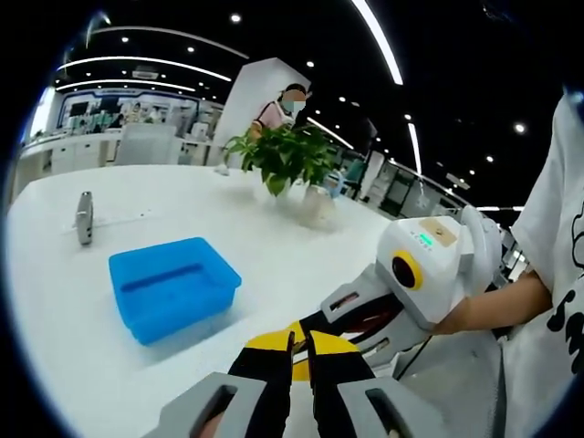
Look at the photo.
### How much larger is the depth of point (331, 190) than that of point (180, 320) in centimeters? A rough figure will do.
approx. 54 cm

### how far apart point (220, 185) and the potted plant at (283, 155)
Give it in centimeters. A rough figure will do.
approx. 36 cm

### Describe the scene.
A hand-held gripper with yellow-and-black fingers points over a white table in a large office-like room. A blue plastic tray, a small grey object and a leafy green plant are on the table. Someone in a white top with a dark print is at the right, with an arm reaching to a second white device, and a person in a face mask stands in the background.

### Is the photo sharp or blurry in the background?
Blurry

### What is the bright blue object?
A shallow plastic tray

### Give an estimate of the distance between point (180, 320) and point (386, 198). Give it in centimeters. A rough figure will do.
approx. 530 cm

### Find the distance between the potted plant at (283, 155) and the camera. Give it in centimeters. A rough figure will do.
approx. 54 cm

